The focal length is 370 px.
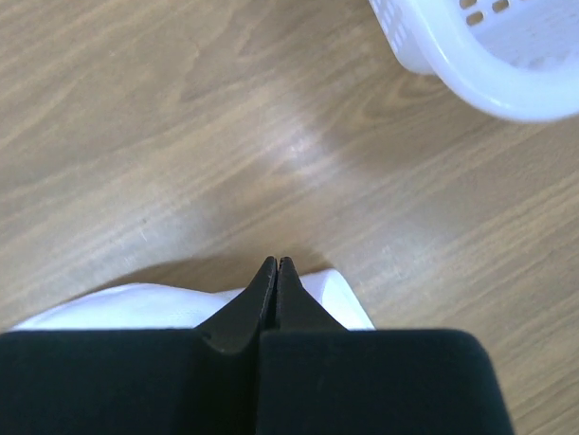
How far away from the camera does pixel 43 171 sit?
0.194m

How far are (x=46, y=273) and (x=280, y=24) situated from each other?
18.3cm

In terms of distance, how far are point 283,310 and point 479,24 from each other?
197 mm

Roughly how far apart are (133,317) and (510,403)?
0.227 m

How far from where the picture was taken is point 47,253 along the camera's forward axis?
198 mm

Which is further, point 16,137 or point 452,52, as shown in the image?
point 16,137

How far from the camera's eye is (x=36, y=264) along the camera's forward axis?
0.198 metres

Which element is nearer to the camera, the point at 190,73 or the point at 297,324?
the point at 297,324

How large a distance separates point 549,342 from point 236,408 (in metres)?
0.238

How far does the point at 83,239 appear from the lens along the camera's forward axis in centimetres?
19.9

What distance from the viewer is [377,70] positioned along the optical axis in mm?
201

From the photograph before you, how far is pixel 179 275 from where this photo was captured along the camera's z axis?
0.204 meters

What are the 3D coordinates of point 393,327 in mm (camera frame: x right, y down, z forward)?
(61, 65, 218)

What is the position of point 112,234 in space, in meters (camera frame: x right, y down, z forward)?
(-0.095, 0.009, 0.199)

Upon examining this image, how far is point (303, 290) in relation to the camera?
107mm

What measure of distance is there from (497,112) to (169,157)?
0.155m

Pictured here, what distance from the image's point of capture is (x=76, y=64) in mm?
191

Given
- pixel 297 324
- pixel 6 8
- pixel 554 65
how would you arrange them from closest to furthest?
pixel 297 324
pixel 554 65
pixel 6 8

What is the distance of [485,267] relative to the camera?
0.704 ft

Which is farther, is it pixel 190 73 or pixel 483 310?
pixel 483 310

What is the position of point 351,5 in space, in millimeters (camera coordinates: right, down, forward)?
(33, -114, 197)

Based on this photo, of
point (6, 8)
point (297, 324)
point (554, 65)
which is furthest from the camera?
point (6, 8)

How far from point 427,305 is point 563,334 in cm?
8.9
